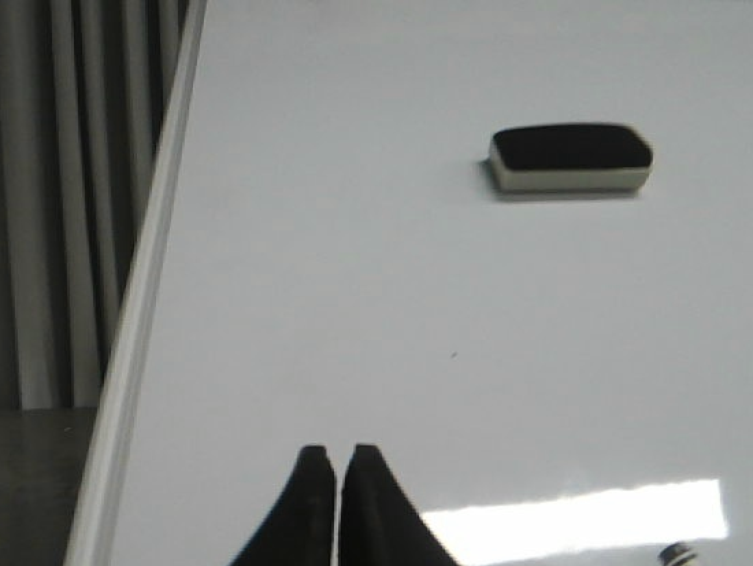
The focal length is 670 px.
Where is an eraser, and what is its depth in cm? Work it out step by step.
Location: (570, 159)
Edges: (488, 160), (652, 158)
Size in pixels = √((652 − 488)² + (160 − 158)²) = 164 px
Physical size ≈ 11.8 cm
Depth = focal length × physical size ÷ size in pixels = 670 × 11.8 ÷ 164 = 48.2 cm
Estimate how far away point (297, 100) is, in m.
0.594
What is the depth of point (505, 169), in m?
0.492
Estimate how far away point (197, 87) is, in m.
0.602
